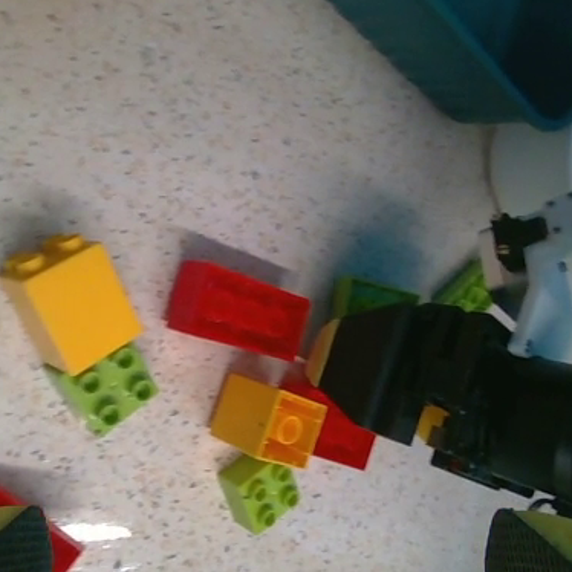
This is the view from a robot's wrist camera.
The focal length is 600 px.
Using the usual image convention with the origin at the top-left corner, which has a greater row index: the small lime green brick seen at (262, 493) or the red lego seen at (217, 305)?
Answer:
the small lime green brick
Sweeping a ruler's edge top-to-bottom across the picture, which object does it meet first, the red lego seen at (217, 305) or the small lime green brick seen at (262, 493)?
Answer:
the red lego
